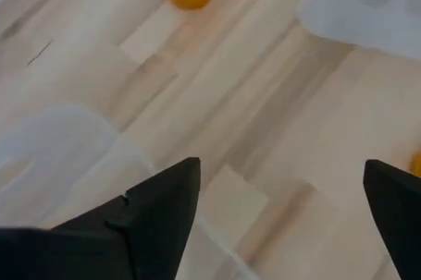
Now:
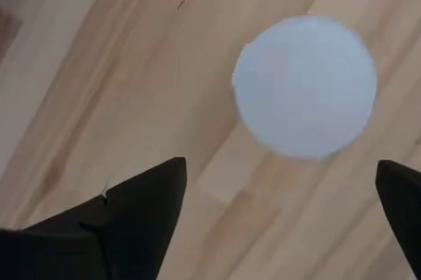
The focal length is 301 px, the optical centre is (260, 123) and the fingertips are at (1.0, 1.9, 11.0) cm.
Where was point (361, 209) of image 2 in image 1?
[235, 85]
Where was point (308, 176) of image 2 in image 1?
[203, 50]
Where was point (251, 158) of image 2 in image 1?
[163, 33]
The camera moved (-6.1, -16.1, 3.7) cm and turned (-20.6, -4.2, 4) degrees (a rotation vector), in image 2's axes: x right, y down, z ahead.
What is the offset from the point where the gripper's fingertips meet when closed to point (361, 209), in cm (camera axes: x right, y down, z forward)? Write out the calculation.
Same point in image 1: (235, 85)
Lens distortion: small
With the camera's turn undone = (235, 85) rotated by (20.6, 4.2, -4) degrees = (249, -34)
Parallax in y = -34 - 209 = -243 px
Pixels from centre = -34 - 123 = -157 px
Depth = (focal length · move down - pixels from centre · move ahead) / parallax = (301 · (-16.1) - (-157) · 3.7) / (-243) = (-4846.1 - (-580.9)) / (-243) = -4265.2 / (-243) = 17.6 cm
Right of the camera = (x - centre x) · depth / focal length = (361 - 260) · 17.6 / 301 = 5.9 cm
Down from the camera = (y - centre y) · depth / focal length = (209 - 123) · 17.6 / 301 = 5.0 cm
Offset = (right, down, depth) - fingertips = (5.9, 5.0, 17.6) - (1.0, 1.9, 11.0) = (4.9, 3.1, 6.6) cm
Is that point where the fingertips would close? no
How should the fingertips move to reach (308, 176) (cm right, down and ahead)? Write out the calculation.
Same point in image 1: (203, 50)
Lens distortion: small
With the camera's turn undone = (203, 50) rotated by (20.6, 4.2, -4) degrees = (208, -75)
Parallax in y = -75 - 176 = -251 px
Pixels from centre = -75 - 123 = -198 px
Depth = (focal length · move down - pixels from centre · move ahead) / parallax = (301 · (-16.1) - (-198) · 3.7) / (-251) = (-4846.1 - (-732.6)) / (-251) = -4113.5 / (-251) = 16.4 cm
Right of the camera = (x - centre x) · depth / focal length = (308 - 260) · 16.4 / 301 = 2.6 cm
Down from the camera = (y - centre y) · depth / focal length = (176 - 123) · 16.4 / 301 = 2.9 cm
Offset = (right, down, depth) - fingertips = (2.6, 2.9, 16.4) - (1.0, 1.9, 11.0) = (1.6, 1.0, 5.4) cm
Is that point where the fingertips would close? no
